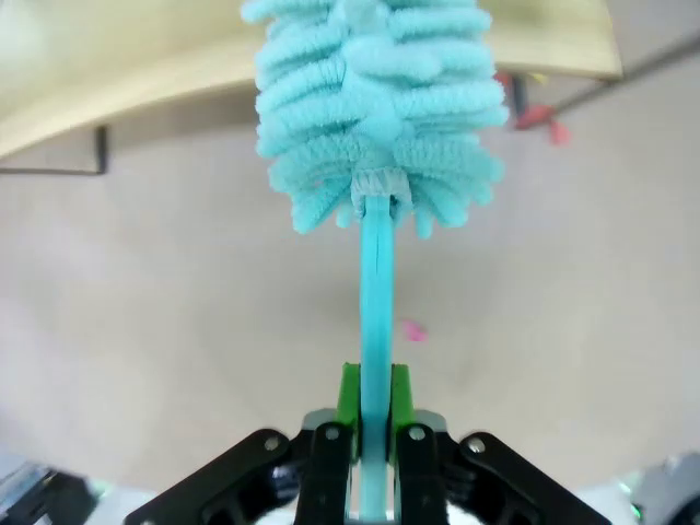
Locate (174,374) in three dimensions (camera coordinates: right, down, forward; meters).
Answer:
(-0.178, 0.107, 0.393)

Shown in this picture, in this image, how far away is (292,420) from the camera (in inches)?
14.72

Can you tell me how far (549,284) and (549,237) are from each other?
3.9 cm

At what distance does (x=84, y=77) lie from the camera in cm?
17.9

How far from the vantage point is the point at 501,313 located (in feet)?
1.03

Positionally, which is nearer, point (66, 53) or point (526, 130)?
point (66, 53)

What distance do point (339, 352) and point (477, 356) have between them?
0.12m

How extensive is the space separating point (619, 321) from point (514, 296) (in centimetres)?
10.6

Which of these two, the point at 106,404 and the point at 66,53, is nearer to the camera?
the point at 66,53

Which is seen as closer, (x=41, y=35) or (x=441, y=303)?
(x=41, y=35)

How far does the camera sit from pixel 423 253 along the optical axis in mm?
319

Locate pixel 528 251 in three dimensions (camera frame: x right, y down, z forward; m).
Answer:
(0.152, -0.019, 0.300)

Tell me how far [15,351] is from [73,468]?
0.20 m

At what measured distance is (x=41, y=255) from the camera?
0.41 meters

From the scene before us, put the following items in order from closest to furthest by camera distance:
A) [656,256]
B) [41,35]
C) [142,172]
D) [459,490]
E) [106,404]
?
[459,490] < [41,35] < [656,256] < [142,172] < [106,404]

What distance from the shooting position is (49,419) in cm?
46.1

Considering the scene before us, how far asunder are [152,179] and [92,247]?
0.379 ft

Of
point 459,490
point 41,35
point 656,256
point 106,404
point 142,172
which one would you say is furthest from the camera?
point 106,404

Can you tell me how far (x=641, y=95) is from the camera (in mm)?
251

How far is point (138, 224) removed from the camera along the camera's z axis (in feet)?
1.21

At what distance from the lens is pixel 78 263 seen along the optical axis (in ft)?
1.29

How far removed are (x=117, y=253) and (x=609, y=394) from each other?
514mm

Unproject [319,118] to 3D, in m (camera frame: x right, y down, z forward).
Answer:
(-0.006, -0.047, 0.113)
